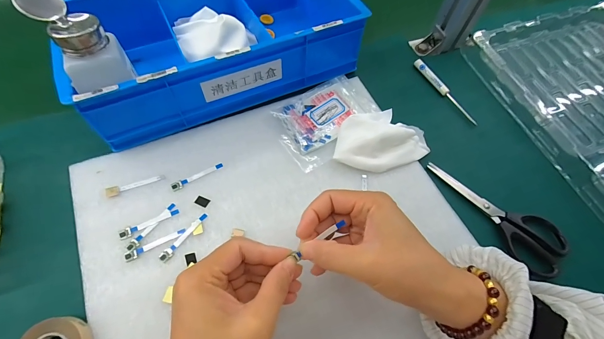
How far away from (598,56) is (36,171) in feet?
2.716

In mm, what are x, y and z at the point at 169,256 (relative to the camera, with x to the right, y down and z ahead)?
(-132, 87, 285)

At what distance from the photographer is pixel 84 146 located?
34.3cm

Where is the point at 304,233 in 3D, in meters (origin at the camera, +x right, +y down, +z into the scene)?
(0.002, 0.053, 0.239)

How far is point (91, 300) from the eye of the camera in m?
0.265

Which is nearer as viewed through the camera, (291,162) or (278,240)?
(278,240)

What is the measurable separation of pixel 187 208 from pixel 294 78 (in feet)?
0.693

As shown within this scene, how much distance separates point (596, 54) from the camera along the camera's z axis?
0.473 m

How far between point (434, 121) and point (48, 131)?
506mm

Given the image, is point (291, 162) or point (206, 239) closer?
point (206, 239)

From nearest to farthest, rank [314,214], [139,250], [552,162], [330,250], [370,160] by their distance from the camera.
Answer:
[330,250], [314,214], [139,250], [370,160], [552,162]

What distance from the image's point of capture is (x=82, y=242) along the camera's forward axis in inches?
11.37

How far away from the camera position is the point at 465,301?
0.676 feet

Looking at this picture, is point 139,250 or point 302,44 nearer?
point 139,250

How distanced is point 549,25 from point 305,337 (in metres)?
0.626

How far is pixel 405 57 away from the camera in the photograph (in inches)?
17.69

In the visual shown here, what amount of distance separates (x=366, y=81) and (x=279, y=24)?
0.174m

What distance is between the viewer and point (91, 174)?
1.042 feet

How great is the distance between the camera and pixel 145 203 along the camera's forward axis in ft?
1.017

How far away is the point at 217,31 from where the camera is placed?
358 mm

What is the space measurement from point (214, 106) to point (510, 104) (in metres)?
0.411

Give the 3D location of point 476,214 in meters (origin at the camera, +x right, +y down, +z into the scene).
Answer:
(0.202, 0.052, 0.332)

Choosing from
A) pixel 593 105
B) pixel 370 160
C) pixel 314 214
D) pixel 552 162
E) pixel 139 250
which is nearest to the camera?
pixel 314 214
